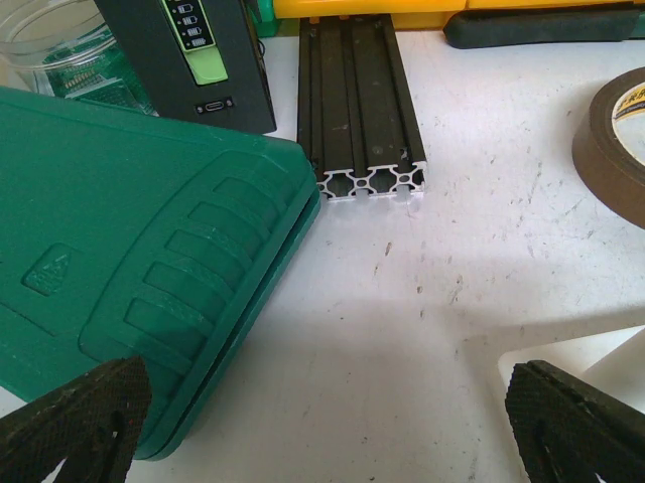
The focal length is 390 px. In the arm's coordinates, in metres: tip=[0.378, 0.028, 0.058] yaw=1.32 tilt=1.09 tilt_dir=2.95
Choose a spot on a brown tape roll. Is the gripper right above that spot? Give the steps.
Brown tape roll: pixel (608, 168)
Where the gripper would land: (350, 429)
Gap right in the picture ≈ 0.115 m
Gap up in the picture ≈ 0.095 m
Picture right, in the arm's axes = (cos(yaw), sin(yaw)) = (cos(1.32), sin(1.32)) = (0.248, 0.969)
Picture up, in the arm's axes = (-sin(yaw), cos(yaw)) = (-0.969, 0.248)
Move = gap right × picture right + gap up × picture up = 0.115 × (0.248, 0.969) + 0.095 × (-0.969, 0.248) = (-0.064, 0.135) m
Goal = tip + move = (0.378, 0.028) + (-0.064, 0.135) = (0.314, 0.163) m
Length of the move = √((-0.064)² + 0.135²) = 0.149 m
Lined up (within 0.02 m)? 0.149 ≥ 0.02, so no
